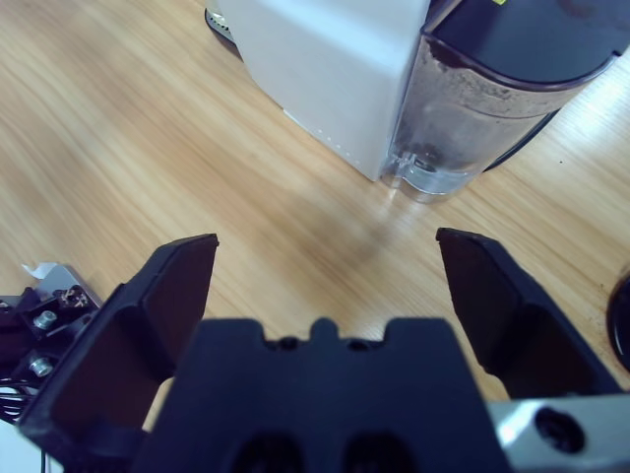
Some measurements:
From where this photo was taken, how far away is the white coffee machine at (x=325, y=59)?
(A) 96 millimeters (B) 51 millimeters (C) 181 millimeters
C
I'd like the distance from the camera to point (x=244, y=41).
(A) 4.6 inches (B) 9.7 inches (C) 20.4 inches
B
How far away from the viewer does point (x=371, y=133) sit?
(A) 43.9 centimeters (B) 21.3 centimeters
B
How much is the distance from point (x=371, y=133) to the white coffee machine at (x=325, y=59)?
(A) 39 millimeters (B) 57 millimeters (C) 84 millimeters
B
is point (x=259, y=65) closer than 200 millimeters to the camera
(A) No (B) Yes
A
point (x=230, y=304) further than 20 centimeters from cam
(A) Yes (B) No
A
